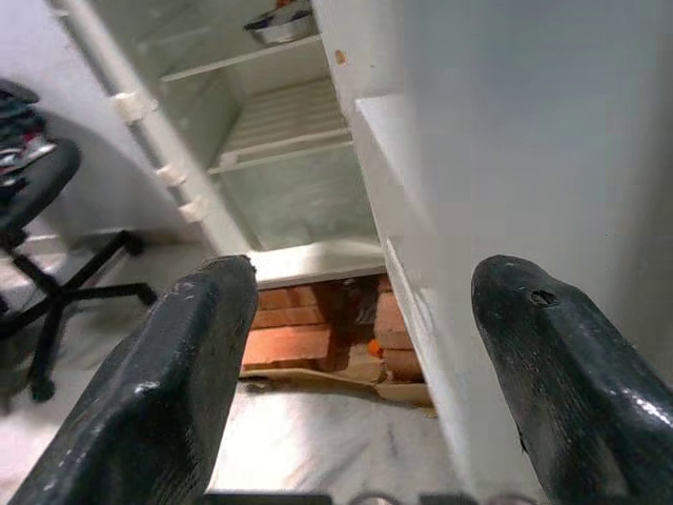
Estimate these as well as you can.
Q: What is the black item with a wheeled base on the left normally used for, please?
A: It is a chair, normally used for sitting on.
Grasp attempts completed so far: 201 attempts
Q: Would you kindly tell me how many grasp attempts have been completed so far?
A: 201 attempts
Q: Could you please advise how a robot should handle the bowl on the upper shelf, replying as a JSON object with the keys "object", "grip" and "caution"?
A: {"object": "bowl on the upper shelf", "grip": "hold it gently by the rim and keep it level", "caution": "avoid tipping out the contents or knocking the shelf"}
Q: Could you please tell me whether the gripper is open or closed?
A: The gripper is open.
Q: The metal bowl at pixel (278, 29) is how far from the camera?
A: 64.1cm
